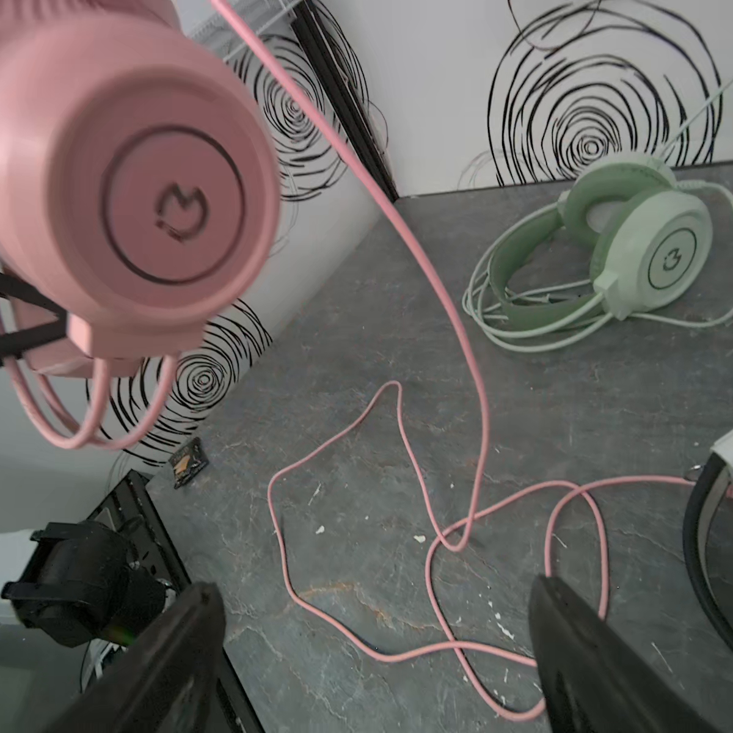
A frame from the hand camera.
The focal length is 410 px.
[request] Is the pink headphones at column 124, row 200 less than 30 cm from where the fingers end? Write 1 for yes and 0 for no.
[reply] 1
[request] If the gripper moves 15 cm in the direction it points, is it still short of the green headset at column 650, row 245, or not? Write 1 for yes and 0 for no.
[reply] 1
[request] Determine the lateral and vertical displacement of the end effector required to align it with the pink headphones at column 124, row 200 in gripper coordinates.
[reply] 2.8 in to the left, then 2.9 in up.
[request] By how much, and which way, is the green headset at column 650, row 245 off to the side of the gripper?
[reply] 9.2 in to the right.
